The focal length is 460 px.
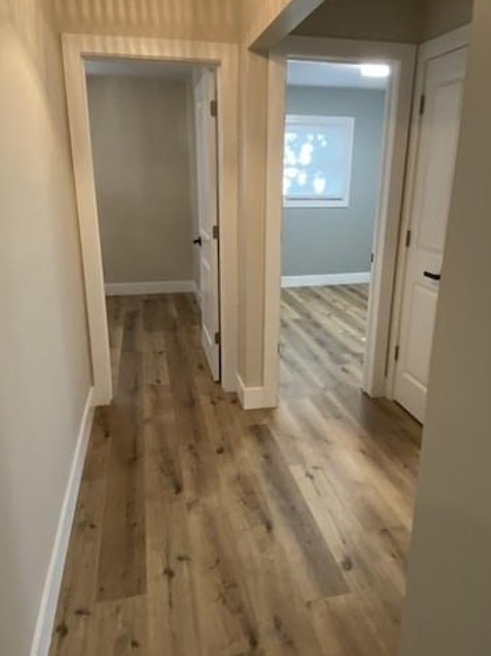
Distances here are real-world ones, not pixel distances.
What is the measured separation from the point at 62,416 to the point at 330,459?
1386 mm

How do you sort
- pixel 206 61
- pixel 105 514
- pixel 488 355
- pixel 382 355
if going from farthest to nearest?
1. pixel 382 355
2. pixel 206 61
3. pixel 105 514
4. pixel 488 355

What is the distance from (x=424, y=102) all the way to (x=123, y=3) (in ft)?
5.58

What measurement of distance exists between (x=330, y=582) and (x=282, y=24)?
226 centimetres

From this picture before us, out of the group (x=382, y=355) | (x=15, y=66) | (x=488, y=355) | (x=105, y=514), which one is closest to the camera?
(x=488, y=355)

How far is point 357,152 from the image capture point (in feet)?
17.6

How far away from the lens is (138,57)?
245cm

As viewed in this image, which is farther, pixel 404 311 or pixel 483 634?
pixel 404 311

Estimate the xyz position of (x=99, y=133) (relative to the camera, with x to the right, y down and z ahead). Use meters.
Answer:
(-1.57, -2.10, 4.86)

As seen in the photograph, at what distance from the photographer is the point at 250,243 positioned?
2709mm

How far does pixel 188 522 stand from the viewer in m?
2.06

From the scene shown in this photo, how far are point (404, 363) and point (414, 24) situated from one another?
1.95 metres

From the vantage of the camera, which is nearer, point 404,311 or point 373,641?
point 373,641

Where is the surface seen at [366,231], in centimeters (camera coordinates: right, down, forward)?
(153, -124, 577)

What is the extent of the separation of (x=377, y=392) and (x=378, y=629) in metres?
1.73

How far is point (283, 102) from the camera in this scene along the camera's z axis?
8.26 feet

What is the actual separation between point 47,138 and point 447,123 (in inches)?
76.9

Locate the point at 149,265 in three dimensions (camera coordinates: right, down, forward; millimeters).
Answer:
(-1140, -753, 5431)

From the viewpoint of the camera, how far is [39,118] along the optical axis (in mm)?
1852

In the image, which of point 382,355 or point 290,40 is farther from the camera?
point 382,355

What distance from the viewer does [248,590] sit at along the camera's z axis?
1735 mm

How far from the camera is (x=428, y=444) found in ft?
3.41

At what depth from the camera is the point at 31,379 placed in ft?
5.01
